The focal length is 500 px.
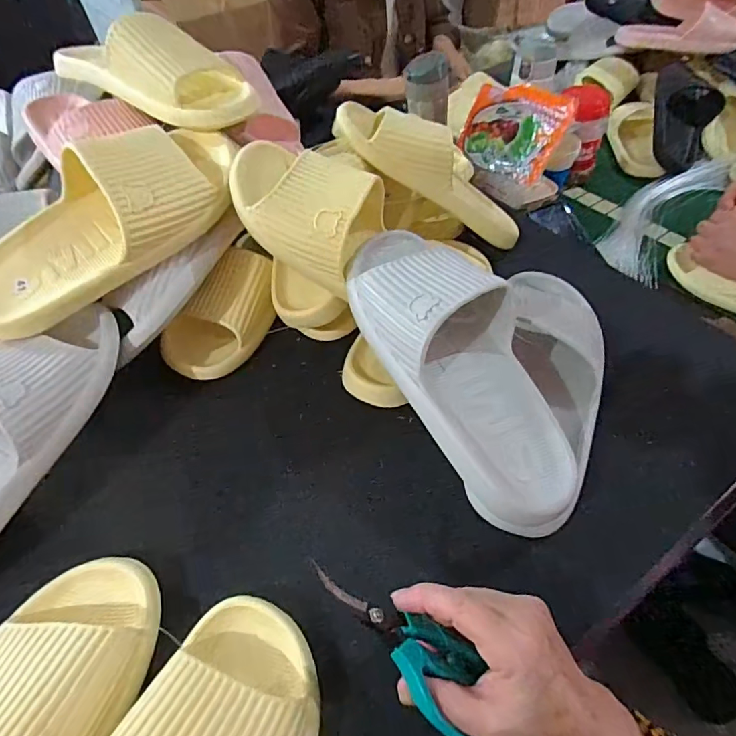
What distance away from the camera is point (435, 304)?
1.249 feet

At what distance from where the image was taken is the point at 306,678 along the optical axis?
312mm

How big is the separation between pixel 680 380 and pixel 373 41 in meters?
0.95

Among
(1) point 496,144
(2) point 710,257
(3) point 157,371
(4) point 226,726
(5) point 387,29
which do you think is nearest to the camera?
(4) point 226,726

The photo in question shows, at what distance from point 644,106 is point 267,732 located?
1.18 m

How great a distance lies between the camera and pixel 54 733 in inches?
10.36

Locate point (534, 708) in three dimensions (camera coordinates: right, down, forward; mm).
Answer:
(90, 183, 269)

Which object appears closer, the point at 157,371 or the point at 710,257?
the point at 157,371

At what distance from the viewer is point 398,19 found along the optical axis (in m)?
1.16

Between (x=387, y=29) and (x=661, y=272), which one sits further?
(x=387, y=29)

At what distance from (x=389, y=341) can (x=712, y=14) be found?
3.626 ft

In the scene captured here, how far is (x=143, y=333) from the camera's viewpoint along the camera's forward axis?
17.67 inches

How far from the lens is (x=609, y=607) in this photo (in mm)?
1085

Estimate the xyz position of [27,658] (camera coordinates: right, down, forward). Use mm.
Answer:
(-202, 172, 296)

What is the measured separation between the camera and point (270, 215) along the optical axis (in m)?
0.43

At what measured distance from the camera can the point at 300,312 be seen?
0.49 meters

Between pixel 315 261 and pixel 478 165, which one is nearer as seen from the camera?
pixel 315 261

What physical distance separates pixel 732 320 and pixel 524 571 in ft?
1.99

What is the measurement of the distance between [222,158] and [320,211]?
0.409 feet

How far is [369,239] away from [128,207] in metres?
0.21

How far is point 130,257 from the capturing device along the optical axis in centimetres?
41.4

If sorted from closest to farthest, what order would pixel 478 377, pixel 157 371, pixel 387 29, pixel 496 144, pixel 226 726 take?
1. pixel 226 726
2. pixel 478 377
3. pixel 157 371
4. pixel 496 144
5. pixel 387 29

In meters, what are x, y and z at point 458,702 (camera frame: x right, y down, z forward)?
(0.050, 0.186, 0.277)
